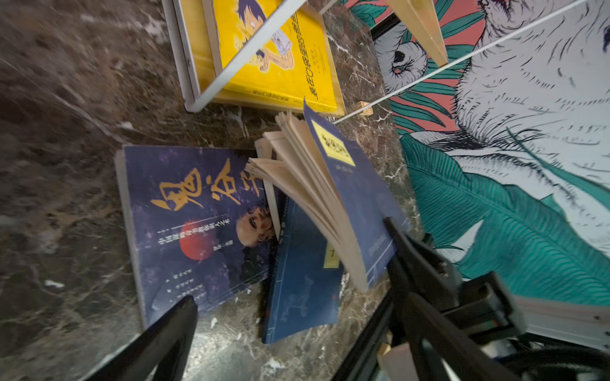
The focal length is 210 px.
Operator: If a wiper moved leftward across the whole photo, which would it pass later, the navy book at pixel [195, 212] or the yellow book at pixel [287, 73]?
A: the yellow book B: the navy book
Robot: B
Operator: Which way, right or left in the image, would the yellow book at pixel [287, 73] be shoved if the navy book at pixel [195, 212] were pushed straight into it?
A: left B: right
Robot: B
